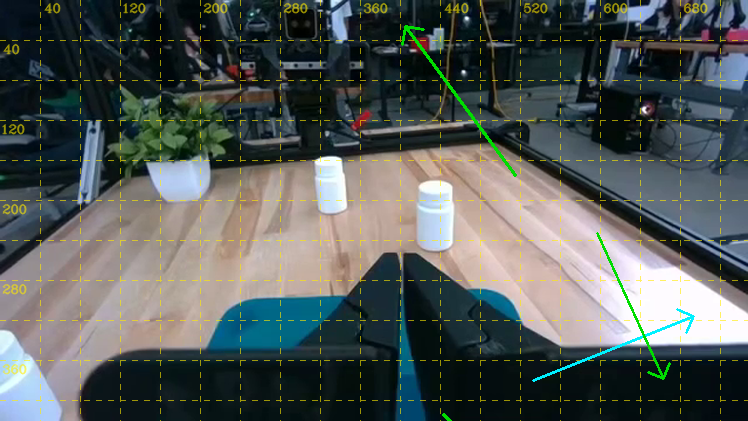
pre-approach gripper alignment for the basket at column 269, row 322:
Left by 0.08 m, then down by 0.10 m
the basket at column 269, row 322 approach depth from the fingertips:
0.11 m
